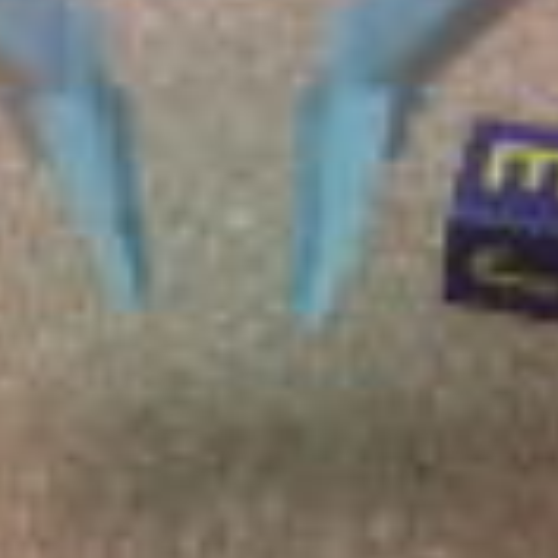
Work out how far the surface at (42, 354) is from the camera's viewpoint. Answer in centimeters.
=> 25.9 cm, roughly.
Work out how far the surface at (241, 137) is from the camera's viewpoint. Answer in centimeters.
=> 29.9 cm, roughly.
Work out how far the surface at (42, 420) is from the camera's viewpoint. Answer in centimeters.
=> 24.7 cm, roughly.
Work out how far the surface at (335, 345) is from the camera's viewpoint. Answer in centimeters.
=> 25.4 cm, roughly.
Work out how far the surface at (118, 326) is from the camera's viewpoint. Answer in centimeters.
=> 26.3 cm, roughly.
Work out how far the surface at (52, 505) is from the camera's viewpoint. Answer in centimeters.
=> 23.4 cm, roughly.
